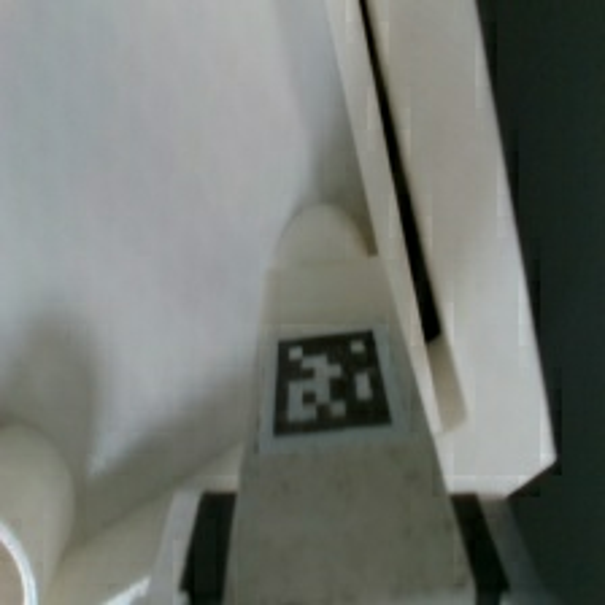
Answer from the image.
[request] the depth at the spot at (x=179, y=314)? [m] Digits only.
[reply] 0.141
[request] What distance is the spot at (x=395, y=114) from the camera at? [m] Digits only.
[reply] 0.102
[request] How far off is the spot at (x=133, y=284) from the spot at (x=6, y=93)? [m] Digits only.
[reply] 0.047
[request] depth from camera for the spot at (x=76, y=52)
[m] Digits only.
[reply] 0.124
